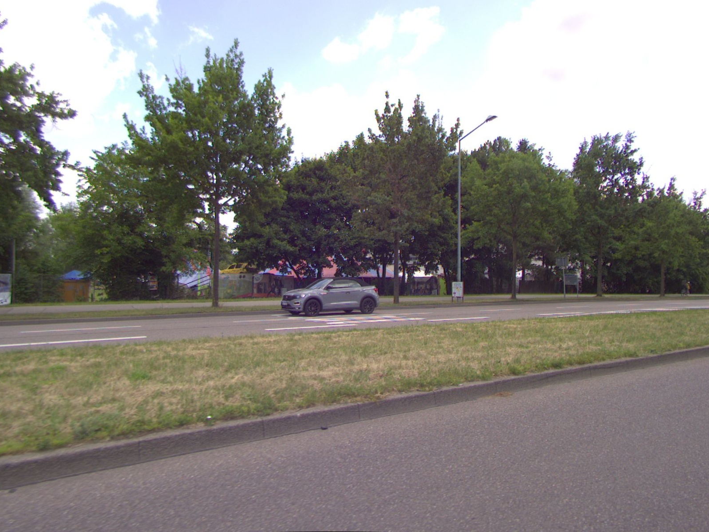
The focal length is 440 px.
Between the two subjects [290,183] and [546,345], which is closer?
[546,345]

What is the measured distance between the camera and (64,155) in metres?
14.7

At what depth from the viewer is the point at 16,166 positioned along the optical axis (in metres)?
14.0

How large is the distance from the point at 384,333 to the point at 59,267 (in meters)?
25.8

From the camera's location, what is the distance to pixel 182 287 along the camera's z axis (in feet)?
97.0

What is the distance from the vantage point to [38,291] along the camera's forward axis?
82.6 ft

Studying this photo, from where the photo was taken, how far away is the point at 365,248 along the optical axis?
112 feet

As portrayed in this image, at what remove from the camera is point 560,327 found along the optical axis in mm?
10290

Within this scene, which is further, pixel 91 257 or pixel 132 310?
pixel 91 257

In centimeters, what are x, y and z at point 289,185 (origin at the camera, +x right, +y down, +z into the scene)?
(-508, -597, 3381)

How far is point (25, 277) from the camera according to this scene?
928 inches

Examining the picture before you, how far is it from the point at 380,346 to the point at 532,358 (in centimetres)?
215

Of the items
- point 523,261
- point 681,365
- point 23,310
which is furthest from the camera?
point 523,261

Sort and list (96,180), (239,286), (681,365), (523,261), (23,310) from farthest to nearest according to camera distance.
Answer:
(523,261) > (239,286) > (96,180) > (23,310) > (681,365)

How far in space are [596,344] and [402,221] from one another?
52.9ft

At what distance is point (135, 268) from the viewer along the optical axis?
92.1ft

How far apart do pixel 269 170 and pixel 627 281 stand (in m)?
53.9

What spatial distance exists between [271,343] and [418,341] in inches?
103

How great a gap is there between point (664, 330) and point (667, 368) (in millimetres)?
3131

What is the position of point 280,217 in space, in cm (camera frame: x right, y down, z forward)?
(-552, -344, 3231)

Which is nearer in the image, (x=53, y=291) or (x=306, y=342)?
(x=306, y=342)

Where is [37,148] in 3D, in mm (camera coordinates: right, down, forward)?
(-10671, -3802, 14184)

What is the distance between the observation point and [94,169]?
2872 centimetres
